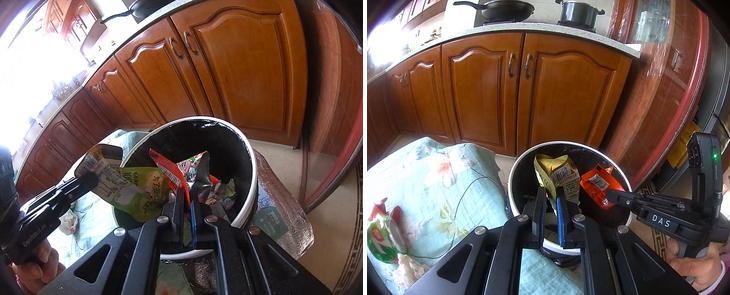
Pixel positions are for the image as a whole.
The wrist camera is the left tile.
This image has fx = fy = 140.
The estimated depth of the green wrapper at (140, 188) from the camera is 15.8 centimeters.
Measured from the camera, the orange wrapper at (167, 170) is 13.9 centimeters away.
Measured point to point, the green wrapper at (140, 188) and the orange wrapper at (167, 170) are 4.7 centimeters apart.
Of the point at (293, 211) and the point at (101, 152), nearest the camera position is the point at (101, 152).
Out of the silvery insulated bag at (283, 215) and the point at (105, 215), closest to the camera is the point at (105, 215).
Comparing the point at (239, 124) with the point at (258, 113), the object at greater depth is the point at (239, 124).
